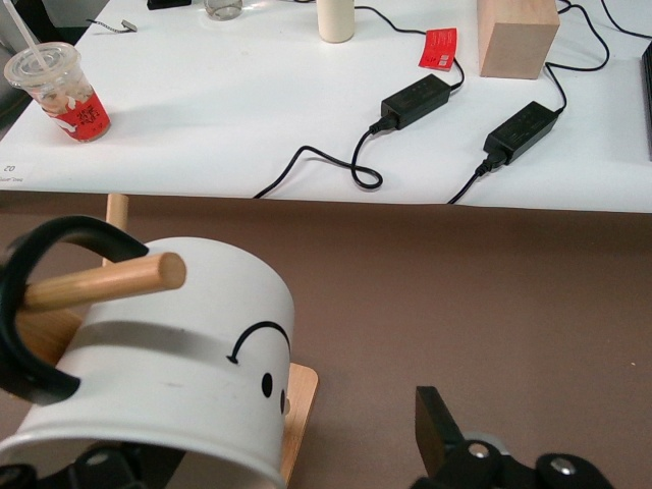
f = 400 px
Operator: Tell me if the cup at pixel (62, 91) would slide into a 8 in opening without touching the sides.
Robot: yes
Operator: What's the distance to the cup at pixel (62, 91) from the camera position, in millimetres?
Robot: The camera is 580 mm from the cup at pixel (62, 91).
